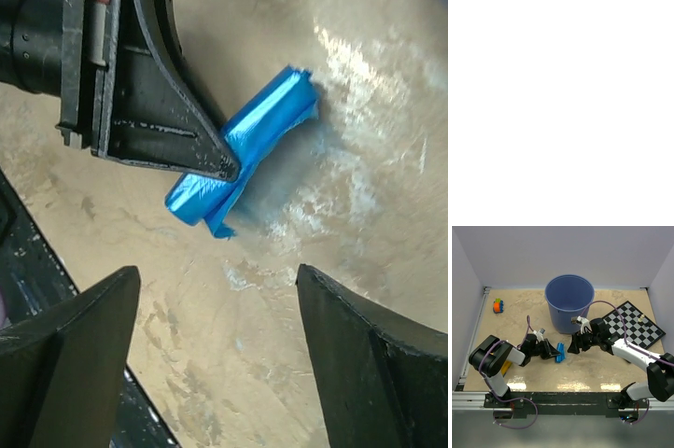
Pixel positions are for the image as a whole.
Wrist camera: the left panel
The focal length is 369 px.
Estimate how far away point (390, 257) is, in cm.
20.7
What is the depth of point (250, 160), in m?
0.22
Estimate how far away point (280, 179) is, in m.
0.24
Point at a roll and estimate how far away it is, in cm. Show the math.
Position in the image: (241, 150)
Edge pixels: (193, 224), (311, 74)
Span in the image = √((311 − 193)² + (224 − 74)²) = 191 px
Actual span ≈ 11.5 cm
Depth = focal length × actual span / span in the image = 369 × 11.5 / 191 = 22.2 cm
